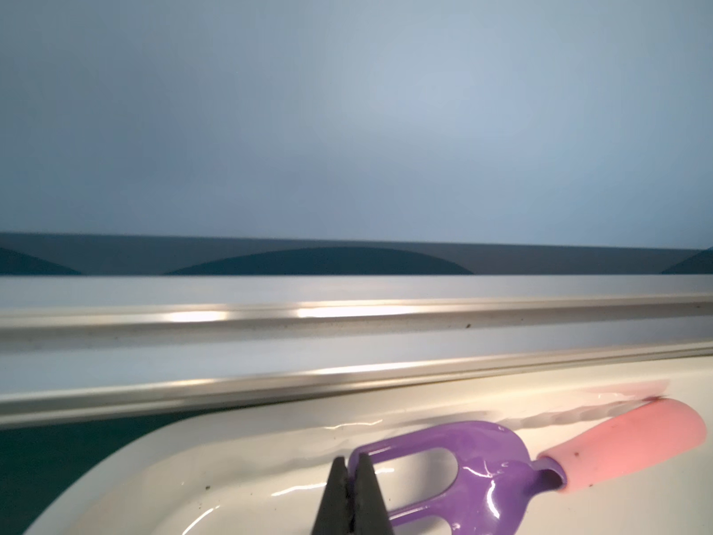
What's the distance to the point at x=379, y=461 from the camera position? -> That's 12.6 cm.
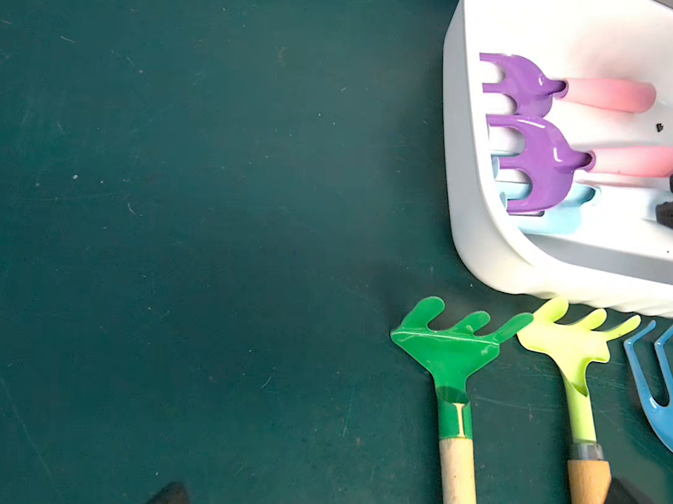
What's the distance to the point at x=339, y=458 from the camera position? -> That's 21.1 cm.
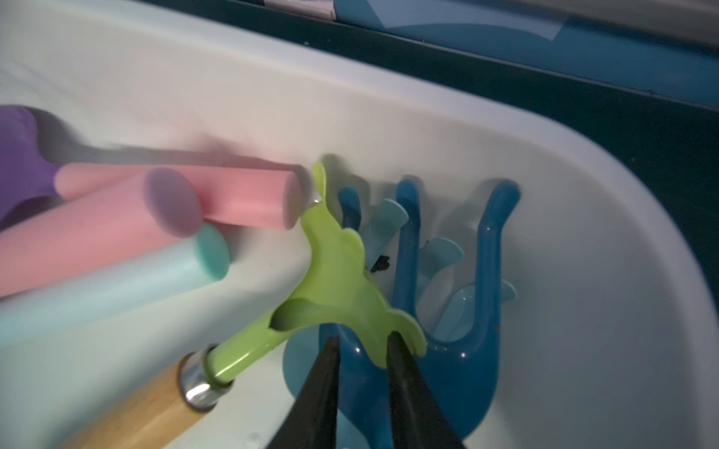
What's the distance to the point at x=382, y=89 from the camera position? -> That's 7.8 cm.
